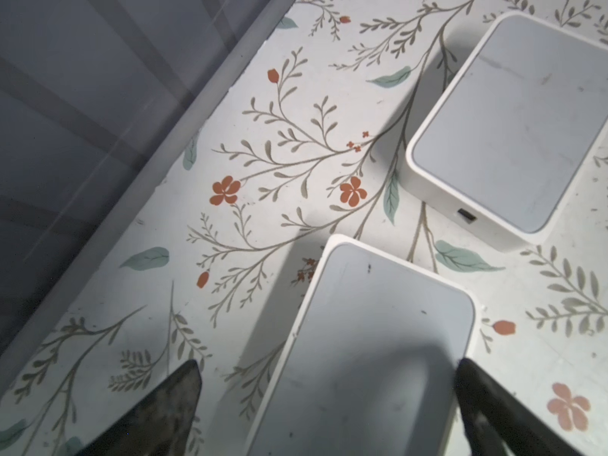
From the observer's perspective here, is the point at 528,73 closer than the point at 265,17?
Yes

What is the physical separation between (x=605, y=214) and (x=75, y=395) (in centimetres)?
28.5

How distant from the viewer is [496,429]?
0.068m

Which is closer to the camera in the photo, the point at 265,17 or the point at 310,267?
the point at 310,267

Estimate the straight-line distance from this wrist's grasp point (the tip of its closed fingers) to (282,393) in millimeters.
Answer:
24

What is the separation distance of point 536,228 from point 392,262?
0.202 feet

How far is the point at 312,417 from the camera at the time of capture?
10.2cm

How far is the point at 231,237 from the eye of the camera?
0.495 feet

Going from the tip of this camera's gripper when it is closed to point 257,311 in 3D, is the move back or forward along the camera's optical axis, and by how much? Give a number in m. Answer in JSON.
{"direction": "forward", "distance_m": 0.044}

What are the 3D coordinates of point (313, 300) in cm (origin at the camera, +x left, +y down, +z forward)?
(-0.4, 3.0, 11.2)

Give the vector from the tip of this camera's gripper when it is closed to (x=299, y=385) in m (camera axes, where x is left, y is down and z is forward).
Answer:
(0.009, 0.010, 0.012)

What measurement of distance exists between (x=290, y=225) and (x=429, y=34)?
0.475 feet

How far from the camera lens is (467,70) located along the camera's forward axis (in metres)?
0.122

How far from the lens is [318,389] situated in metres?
0.104

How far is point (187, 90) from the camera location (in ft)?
0.667

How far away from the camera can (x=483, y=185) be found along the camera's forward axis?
108 millimetres

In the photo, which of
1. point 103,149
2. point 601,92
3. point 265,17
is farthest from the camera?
point 265,17

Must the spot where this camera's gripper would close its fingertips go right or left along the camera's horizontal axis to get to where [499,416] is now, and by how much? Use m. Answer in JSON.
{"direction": "right", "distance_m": 0.047}

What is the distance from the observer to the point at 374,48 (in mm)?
163

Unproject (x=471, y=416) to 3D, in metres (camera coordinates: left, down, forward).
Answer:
(-0.056, 0.059, 0.081)

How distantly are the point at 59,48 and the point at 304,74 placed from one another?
0.126m

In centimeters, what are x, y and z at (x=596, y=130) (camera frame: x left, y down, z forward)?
(-13.2, -4.1, 10.4)

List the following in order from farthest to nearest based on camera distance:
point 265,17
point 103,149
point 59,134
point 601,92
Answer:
point 265,17, point 103,149, point 59,134, point 601,92

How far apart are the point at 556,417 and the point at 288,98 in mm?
205

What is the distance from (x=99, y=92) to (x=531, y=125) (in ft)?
0.761

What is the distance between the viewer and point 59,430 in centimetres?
14.4

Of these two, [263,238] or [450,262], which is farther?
[263,238]
